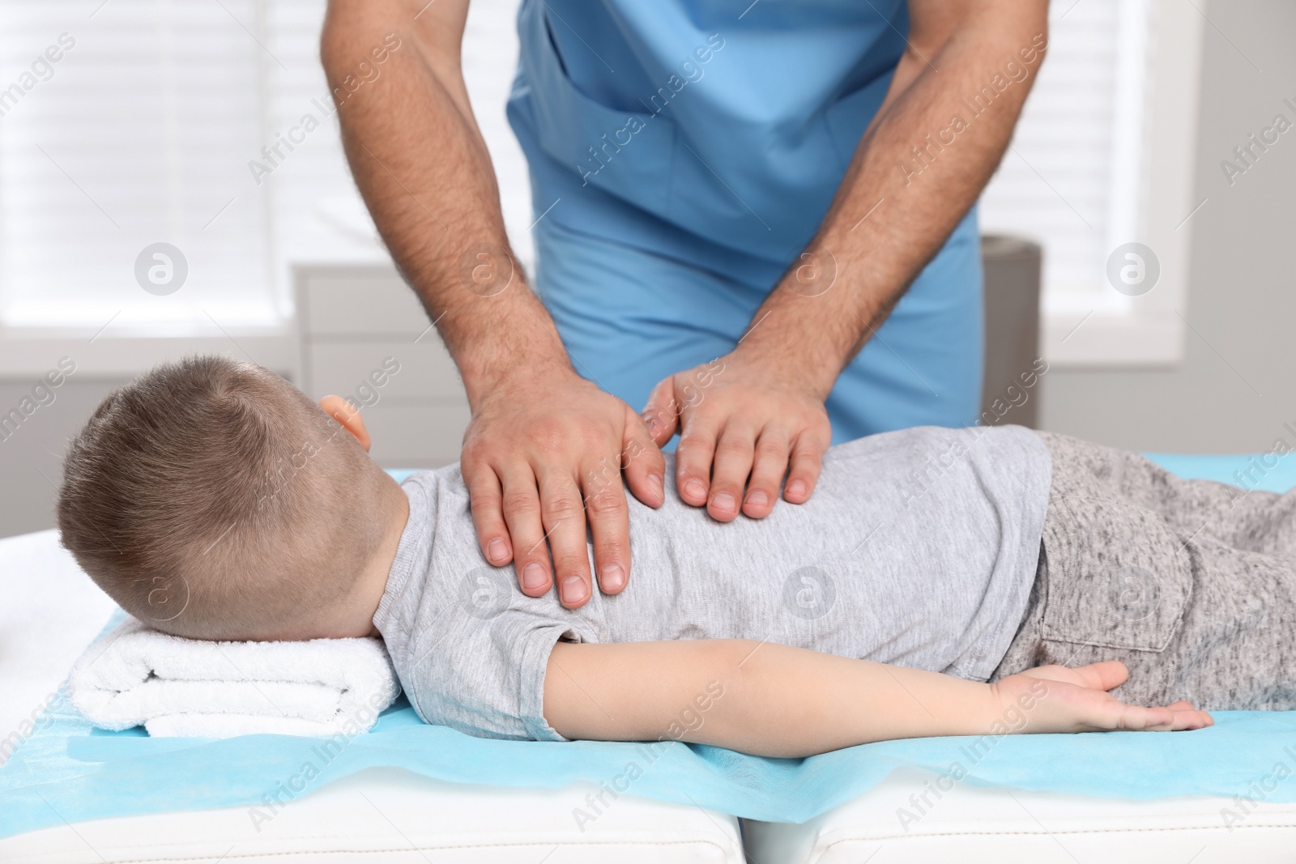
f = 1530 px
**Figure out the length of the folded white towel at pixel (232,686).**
around 193 mm

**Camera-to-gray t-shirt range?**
around 925 mm

